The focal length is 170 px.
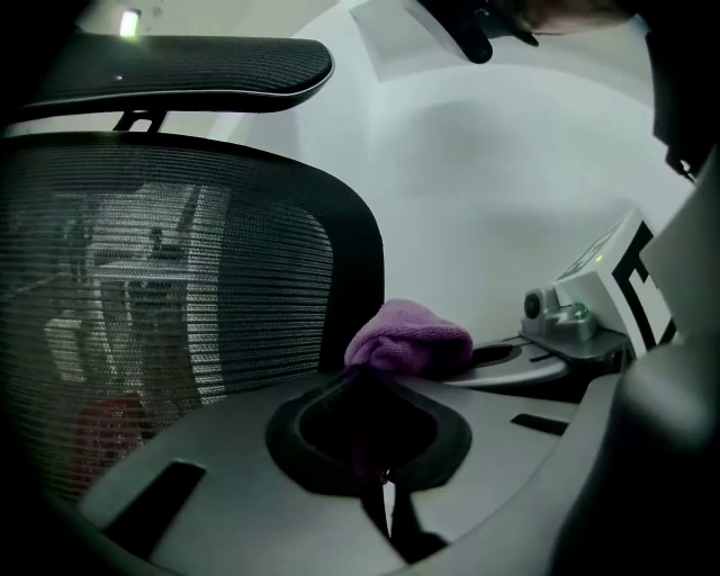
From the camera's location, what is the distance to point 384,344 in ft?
0.33

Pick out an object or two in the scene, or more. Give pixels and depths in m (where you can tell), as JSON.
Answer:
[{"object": "headrest", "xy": [192, 69]}, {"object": "cloth", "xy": [407, 339], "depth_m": 0.102}]

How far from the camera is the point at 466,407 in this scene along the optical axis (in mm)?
50

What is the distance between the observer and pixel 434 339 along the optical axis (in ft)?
0.33

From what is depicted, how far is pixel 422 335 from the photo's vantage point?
0.10 m

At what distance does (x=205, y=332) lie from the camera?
9.6 centimetres

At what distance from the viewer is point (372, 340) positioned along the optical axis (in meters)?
0.10
